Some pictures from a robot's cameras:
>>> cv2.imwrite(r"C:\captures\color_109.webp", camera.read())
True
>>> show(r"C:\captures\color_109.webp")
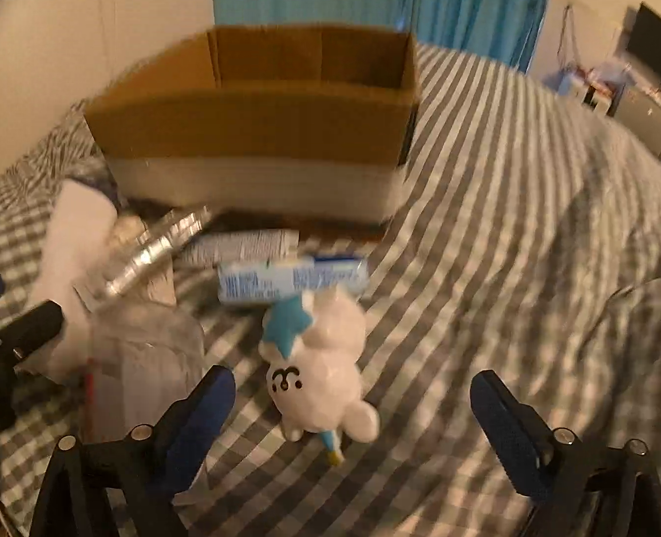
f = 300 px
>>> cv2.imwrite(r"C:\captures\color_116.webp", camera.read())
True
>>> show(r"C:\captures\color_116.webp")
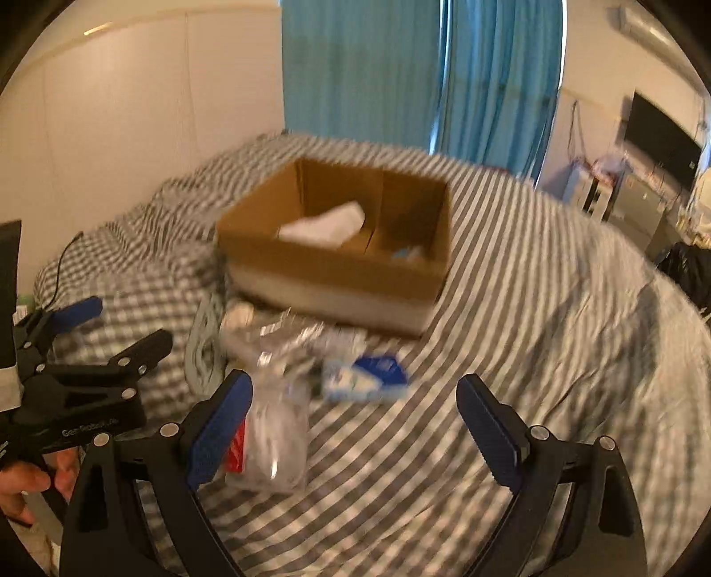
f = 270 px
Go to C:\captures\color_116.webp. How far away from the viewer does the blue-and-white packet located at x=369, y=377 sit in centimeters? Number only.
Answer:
22
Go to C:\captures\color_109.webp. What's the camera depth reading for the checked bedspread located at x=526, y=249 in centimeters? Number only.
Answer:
19
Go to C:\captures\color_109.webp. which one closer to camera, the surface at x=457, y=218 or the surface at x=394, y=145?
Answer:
surface at x=394, y=145
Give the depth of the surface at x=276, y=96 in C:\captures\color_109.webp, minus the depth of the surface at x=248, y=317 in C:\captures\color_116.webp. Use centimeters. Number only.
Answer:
-14
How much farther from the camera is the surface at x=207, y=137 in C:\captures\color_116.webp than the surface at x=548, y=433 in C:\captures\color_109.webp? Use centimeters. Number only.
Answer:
51
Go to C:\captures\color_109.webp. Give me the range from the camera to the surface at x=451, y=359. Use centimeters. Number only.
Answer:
15
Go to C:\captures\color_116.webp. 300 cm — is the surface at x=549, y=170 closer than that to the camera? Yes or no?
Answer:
yes
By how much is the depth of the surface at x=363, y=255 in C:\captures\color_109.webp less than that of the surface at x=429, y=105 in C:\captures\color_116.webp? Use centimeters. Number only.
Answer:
146
